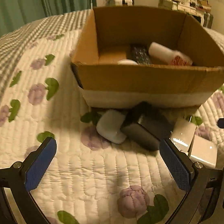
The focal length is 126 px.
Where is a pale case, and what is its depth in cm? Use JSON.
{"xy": [111, 126], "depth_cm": 18.0}
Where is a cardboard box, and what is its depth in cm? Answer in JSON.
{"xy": [144, 81], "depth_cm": 13.5}
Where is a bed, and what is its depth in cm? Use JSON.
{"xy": [21, 39], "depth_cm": 35.8}
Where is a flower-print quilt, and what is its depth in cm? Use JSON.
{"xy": [76, 167], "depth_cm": 14.7}
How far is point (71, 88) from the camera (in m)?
0.226
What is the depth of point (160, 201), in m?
0.110
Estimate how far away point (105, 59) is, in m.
0.270
